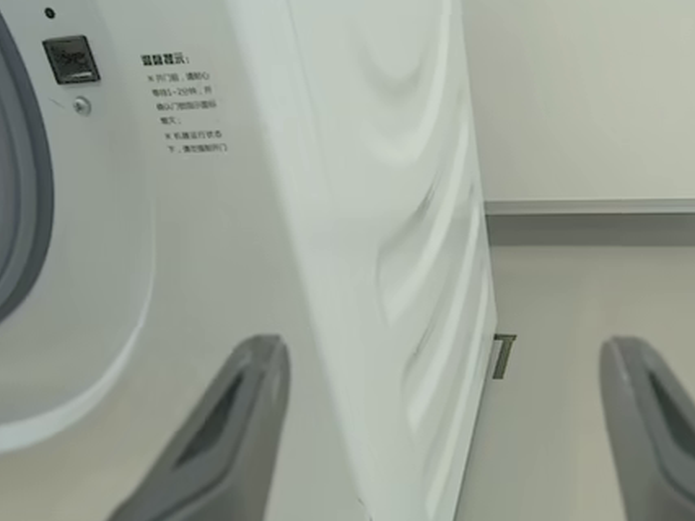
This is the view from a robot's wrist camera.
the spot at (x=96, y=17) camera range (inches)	15.1
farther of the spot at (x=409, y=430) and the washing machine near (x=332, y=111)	spot at (x=409, y=430)
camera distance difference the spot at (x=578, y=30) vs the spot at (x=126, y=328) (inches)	16.9
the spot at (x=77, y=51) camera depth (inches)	15.6
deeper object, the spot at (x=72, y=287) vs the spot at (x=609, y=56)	spot at (x=609, y=56)
